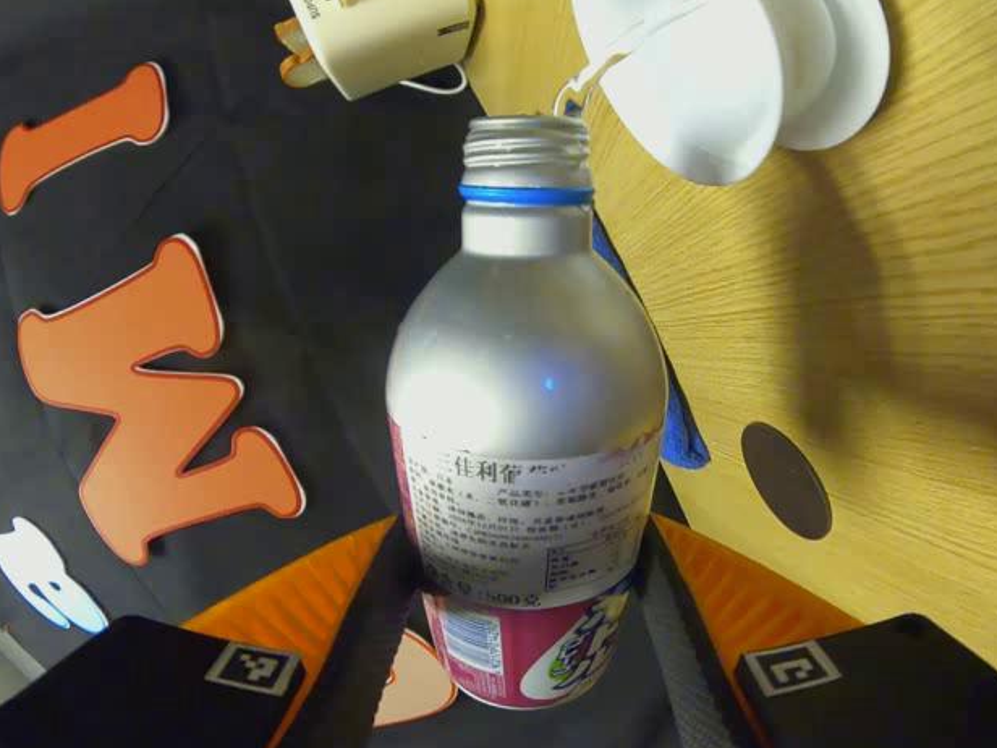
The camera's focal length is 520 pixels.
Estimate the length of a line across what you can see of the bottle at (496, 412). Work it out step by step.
Real size ≈ 5.4 cm
Edges: (389, 412), (662, 412)
Size in the image = 662 - 389 = 273 px
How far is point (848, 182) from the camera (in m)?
0.15
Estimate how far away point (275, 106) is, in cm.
45.6
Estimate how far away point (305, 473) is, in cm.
50.0
